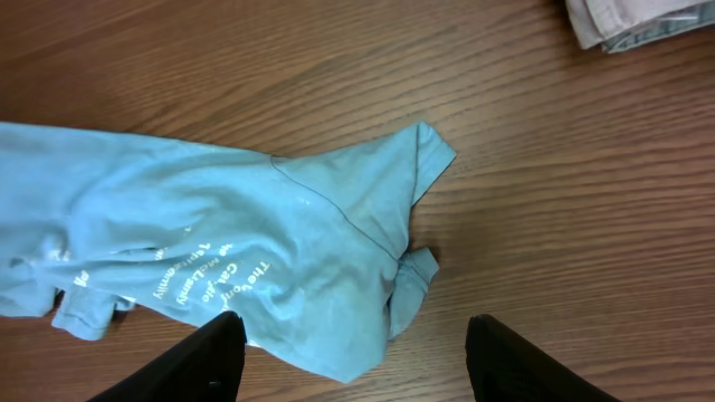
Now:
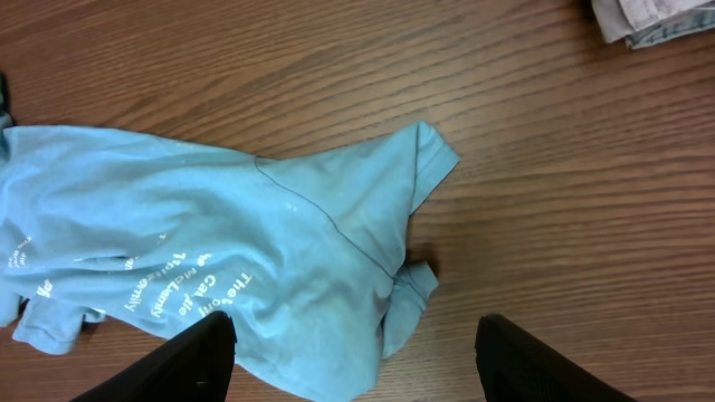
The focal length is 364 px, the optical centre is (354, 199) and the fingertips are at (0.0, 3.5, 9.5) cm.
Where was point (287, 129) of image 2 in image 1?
[300, 130]
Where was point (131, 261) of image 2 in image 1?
[161, 252]
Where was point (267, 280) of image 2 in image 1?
[283, 268]
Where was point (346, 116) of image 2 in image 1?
[353, 118]
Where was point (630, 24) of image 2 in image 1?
[600, 32]
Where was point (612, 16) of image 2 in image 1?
[585, 25]
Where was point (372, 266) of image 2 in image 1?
[379, 251]
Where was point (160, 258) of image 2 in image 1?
[186, 248]
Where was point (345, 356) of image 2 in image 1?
[356, 334]
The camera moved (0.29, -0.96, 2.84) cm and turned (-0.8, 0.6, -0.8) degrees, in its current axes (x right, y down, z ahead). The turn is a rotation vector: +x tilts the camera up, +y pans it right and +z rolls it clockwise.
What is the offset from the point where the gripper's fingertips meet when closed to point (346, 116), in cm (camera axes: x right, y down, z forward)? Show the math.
Match in image 1: (353, 118)
Lens distortion: small
Without the rotation = (353, 118) rotated by (0.8, -0.6, 0.8) degrees = (350, 113)
Parallax in x = 350 - 346 = 4 px, too small to triangulate
Depth ≈ 27.9 cm
Right of the camera = (x - centre x) * depth / focal length = (346 - 354) * 27.9 / 364 = -0.6 cm
Down from the camera = (y - centre y) * depth / focal length = (116 - 199) * 27.9 / 364 = -6.4 cm
From the fingertips = (right, down, depth) - fingertips = (-0.6, -6.4, 27.9) - (0.0, 3.5, 9.5) = (-0.6, -9.9, 18.4) cm
Would closing now pinch that exact spot? no
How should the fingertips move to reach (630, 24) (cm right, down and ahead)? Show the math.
Match in image 1: (600, 32)
Lens distortion: small
Without the rotation = (600, 32) rotated by (0.8, -0.6, 0.8) degrees = (598, 30)
Parallax in x = 598 - 630 = -32 px
Pixels from centre = 598 - 354 = 244 px
Depth = (focal length * move right - pixels from centre * move ahead) / parallax = (364 * 0.29 - 244 * 2.84) / (-32) = (105.56 - 692.96) / (-32) = -587.4 / (-32) = 18.4 cm
Right of the camera ≈ 14.2 cm
Down from the camera ≈ -8.9 cm
From the fingertips = (right, down, depth) - fingertips = (14.2, -8.9, 18.4) - (0.0, 3.5, 9.5) = (14.2, -12.4, 8.9) cm
Would closing now pinch that exact spot? no
